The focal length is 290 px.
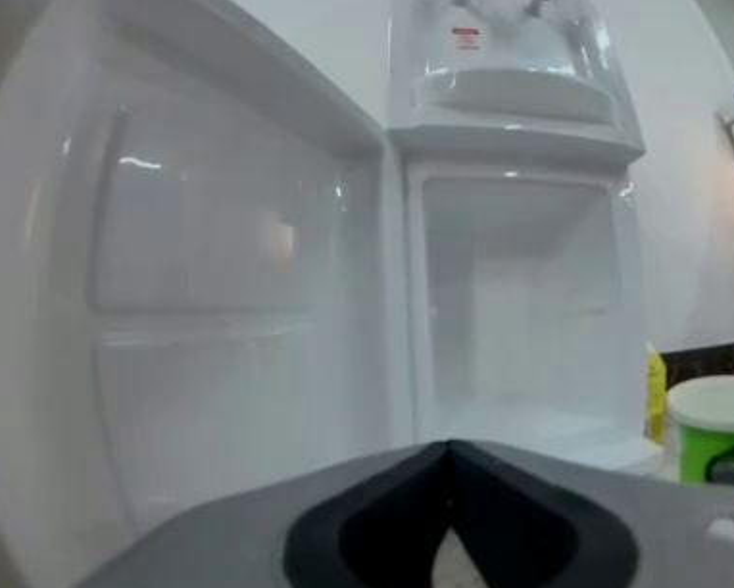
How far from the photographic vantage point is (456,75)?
0.759 ft

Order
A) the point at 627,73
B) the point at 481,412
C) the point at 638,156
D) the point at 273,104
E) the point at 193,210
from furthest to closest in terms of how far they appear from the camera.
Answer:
the point at 627,73 → the point at 481,412 → the point at 638,156 → the point at 273,104 → the point at 193,210

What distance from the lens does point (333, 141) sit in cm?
23.5

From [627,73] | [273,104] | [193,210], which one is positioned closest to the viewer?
[193,210]

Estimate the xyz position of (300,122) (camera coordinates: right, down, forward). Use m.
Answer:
(-0.055, -0.131, 0.209)

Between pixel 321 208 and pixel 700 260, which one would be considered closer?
pixel 321 208

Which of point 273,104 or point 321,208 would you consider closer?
point 273,104

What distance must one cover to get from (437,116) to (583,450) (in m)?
0.395

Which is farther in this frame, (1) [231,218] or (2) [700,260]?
(2) [700,260]

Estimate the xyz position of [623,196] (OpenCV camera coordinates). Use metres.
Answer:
(0.298, -0.121, 0.251)

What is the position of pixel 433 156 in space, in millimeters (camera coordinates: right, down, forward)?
(67, -149, 290)

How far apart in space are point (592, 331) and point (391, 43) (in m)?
0.441

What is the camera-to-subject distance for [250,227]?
0.186m

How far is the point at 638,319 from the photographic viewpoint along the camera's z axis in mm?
238

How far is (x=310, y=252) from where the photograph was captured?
0.225 metres

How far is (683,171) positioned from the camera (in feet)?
1.495

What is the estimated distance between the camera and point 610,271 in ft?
0.891

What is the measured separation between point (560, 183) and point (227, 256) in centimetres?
33.3

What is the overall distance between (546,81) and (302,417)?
371 millimetres

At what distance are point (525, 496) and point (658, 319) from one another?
749 mm

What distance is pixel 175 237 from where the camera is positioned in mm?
147

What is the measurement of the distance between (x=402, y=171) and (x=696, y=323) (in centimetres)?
80.9

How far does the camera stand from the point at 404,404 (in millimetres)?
251
